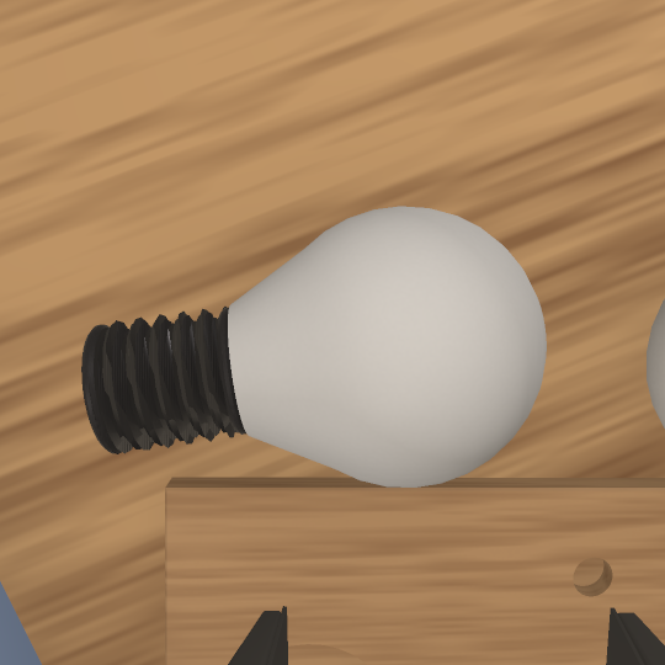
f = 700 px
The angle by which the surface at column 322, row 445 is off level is 48 degrees.
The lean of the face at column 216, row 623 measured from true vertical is 90 degrees.
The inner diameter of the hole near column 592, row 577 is 1.0 cm.
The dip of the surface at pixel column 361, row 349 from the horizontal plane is 24 degrees.
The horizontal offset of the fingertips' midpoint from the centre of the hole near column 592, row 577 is 4.4 cm.
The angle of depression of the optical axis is 84 degrees.
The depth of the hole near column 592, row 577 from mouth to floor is 0.5 cm.
